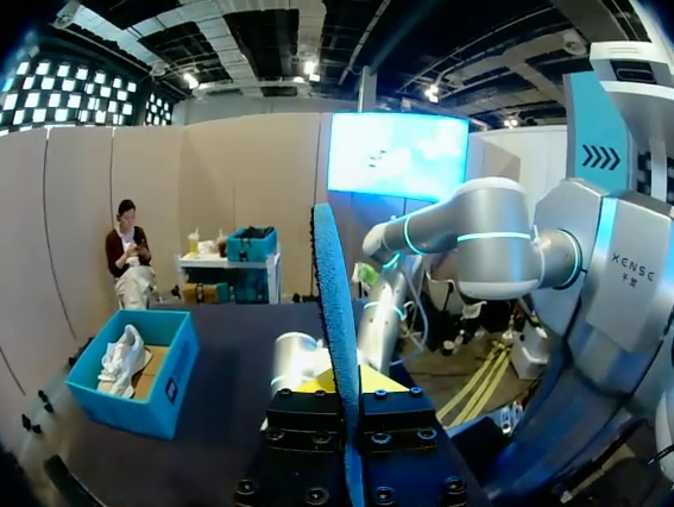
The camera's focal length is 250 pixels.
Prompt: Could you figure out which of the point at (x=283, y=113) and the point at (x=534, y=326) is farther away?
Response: point at (x=283, y=113)

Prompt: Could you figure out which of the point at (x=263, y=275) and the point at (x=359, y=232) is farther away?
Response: point at (x=359, y=232)

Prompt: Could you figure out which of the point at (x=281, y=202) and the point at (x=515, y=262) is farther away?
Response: point at (x=281, y=202)

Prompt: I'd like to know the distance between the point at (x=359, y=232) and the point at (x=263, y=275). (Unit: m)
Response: 0.95

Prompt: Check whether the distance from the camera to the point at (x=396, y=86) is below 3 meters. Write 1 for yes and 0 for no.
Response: 0

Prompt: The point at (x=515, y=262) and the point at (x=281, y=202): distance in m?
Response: 2.18

